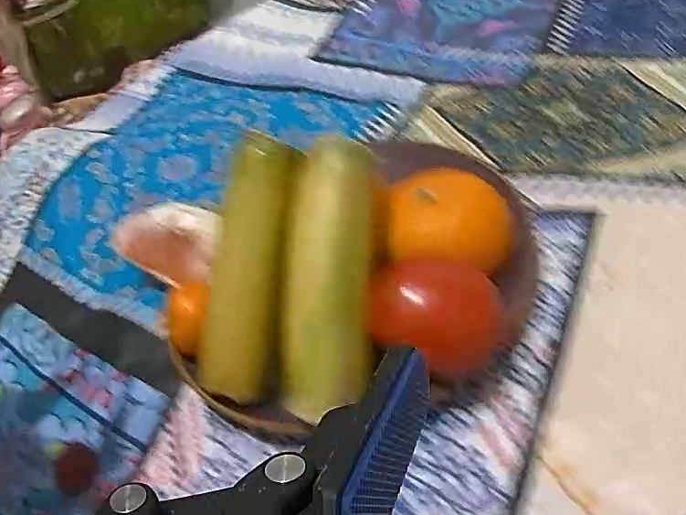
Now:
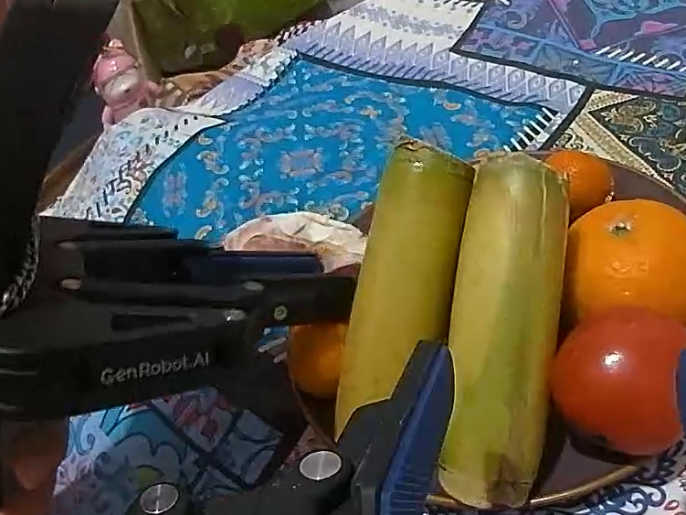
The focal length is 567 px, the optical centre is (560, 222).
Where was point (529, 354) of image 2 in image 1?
[342, 293]
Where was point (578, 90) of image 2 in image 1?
[421, 86]
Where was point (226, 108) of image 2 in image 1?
[112, 123]
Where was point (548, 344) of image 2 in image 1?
[362, 295]
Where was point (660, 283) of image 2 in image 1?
[458, 235]
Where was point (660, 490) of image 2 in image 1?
[471, 414]
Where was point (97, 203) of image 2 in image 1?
[2, 217]
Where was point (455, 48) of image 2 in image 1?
[314, 57]
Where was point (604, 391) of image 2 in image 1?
[402, 319]
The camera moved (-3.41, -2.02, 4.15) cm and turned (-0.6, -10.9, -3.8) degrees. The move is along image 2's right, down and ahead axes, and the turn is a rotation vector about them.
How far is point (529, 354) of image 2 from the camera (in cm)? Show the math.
Same point in image 1: (342, 293)
Lens distortion: too large to triangulate
Depth by eye: about 17.0 cm
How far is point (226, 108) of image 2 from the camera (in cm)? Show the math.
Same point in image 1: (112, 123)
Lens distortion: too large to triangulate
Depth by eye: about 42.6 cm
